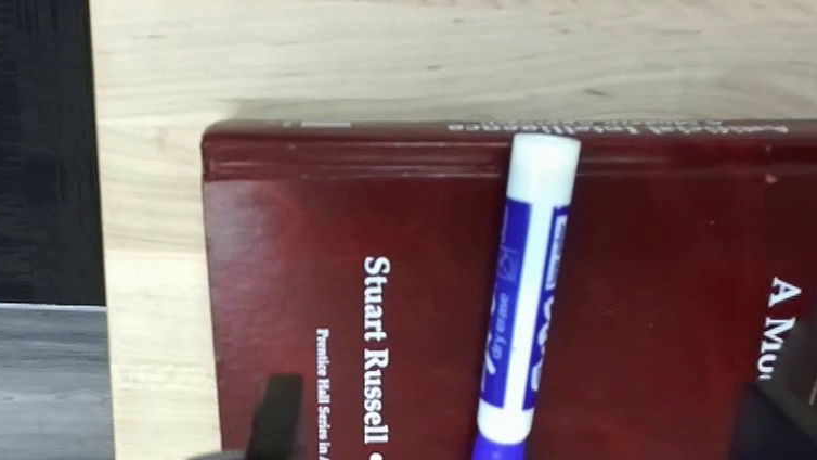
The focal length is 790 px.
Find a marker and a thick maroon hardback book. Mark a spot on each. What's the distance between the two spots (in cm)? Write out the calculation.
Marker: at (543, 170), depth ≈ 22.0 cm
Thick maroon hardback book: at (740, 214), depth ≈ 24.2 cm
Offset in the image plane ≈ 6.5 cm
Depth offset = 24.2 - 22.0 = 2.2 cm
Straight-line distance = √(offset in the image plane² + depth offset²) = √(6.5² + 2.2²) = 6.9 cm
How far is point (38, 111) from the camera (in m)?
1.081
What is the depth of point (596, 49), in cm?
26.4
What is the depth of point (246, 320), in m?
0.248
